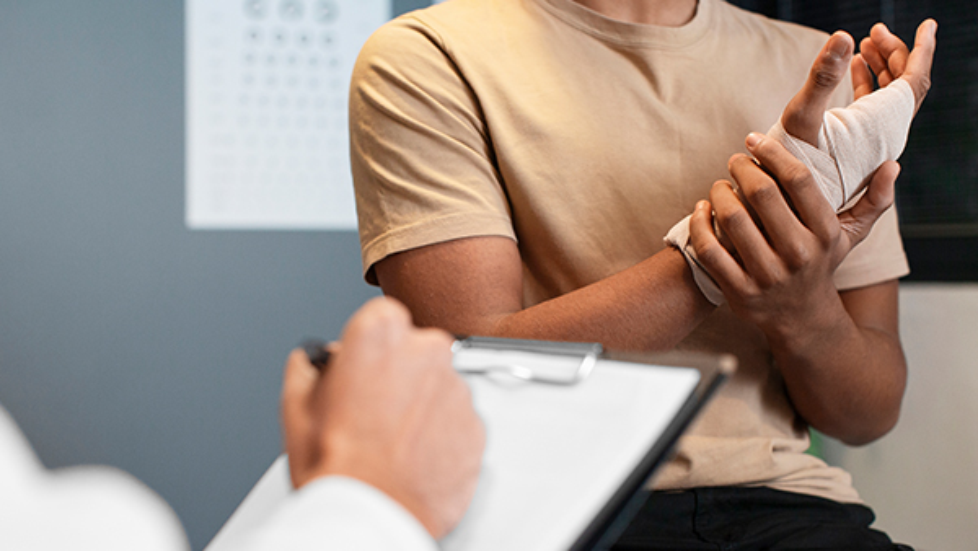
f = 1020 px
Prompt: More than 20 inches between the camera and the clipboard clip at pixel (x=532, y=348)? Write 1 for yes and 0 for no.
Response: 1

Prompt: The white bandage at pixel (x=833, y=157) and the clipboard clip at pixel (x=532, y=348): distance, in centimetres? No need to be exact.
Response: Straight line: 38 centimetres.

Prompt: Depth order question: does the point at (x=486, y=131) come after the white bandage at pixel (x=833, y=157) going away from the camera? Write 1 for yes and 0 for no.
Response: 1

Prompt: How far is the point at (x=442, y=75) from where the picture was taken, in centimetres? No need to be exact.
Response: Looks like 105 centimetres.

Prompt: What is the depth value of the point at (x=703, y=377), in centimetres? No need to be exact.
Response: Roughly 65 centimetres from the viewpoint.

